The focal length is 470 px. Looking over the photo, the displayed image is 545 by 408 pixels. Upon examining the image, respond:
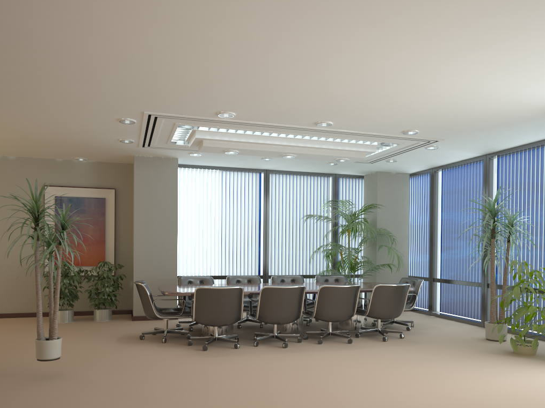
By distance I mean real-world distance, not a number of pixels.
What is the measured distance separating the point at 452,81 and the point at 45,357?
493 cm

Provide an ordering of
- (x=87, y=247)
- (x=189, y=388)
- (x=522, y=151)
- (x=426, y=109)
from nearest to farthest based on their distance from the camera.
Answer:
(x=189, y=388)
(x=426, y=109)
(x=522, y=151)
(x=87, y=247)

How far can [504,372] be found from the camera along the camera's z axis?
5.10 metres

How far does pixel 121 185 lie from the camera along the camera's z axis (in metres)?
9.58

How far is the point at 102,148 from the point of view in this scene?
8.23 meters

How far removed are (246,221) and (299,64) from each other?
19.5ft

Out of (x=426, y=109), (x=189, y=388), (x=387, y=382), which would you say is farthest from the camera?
(x=426, y=109)

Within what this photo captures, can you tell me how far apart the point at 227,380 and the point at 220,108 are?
10.4 ft

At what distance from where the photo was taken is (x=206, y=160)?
9.26 meters

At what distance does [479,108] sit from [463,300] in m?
4.51

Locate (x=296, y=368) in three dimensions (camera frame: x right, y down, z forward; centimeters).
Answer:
(27, 186, 519)

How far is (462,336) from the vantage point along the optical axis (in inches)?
286

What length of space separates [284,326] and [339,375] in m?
2.44

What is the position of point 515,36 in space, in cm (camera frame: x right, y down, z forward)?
(190, -131, 386)

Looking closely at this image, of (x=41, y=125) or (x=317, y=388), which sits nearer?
(x=317, y=388)

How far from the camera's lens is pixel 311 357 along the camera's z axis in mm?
5717

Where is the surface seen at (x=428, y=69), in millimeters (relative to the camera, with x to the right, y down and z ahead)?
(1455, -1245, 4563)

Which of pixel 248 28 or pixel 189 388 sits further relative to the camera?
pixel 189 388

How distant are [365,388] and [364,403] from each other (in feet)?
1.50

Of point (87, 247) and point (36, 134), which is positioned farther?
point (87, 247)

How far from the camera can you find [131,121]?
6.40 m

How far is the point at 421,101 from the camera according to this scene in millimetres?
5515

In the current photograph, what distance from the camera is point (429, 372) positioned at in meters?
5.08
